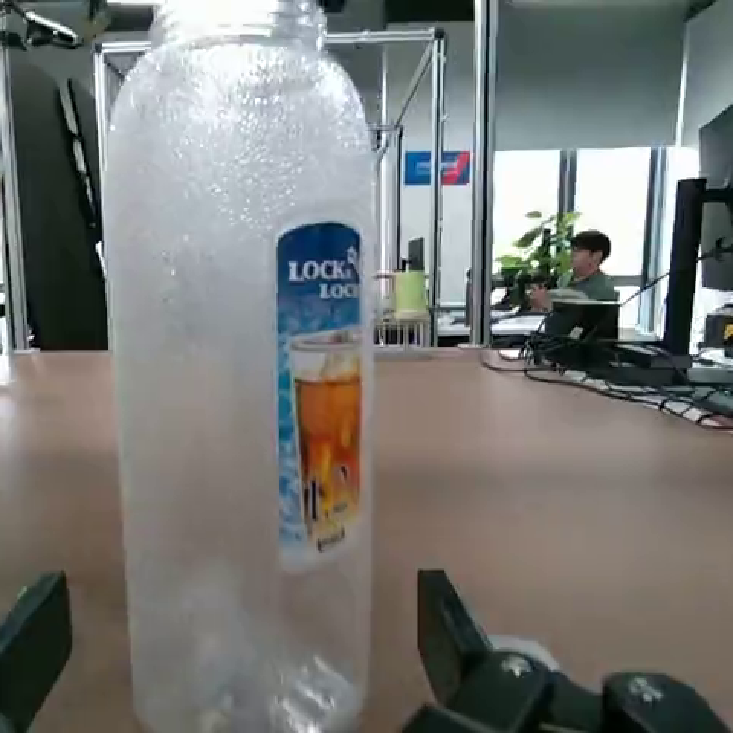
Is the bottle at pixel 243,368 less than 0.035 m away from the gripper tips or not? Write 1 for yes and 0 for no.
0
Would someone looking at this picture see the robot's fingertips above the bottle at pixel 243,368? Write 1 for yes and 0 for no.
0
